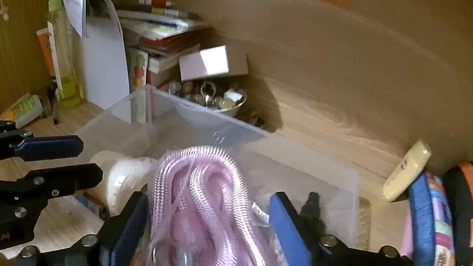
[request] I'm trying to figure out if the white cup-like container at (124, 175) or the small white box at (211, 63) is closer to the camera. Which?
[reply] the white cup-like container
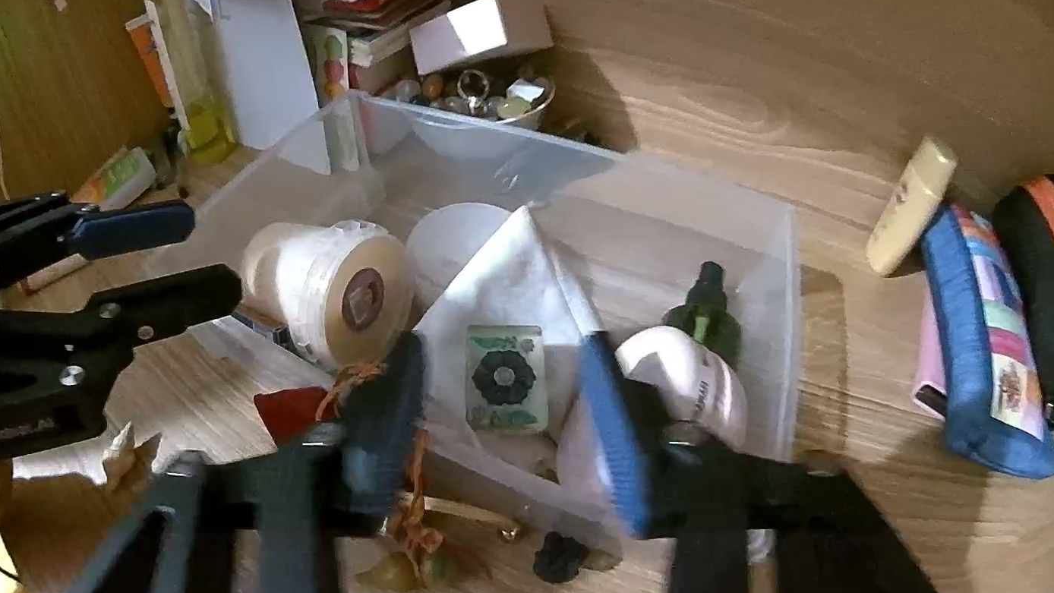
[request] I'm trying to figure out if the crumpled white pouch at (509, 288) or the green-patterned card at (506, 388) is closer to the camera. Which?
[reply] the green-patterned card
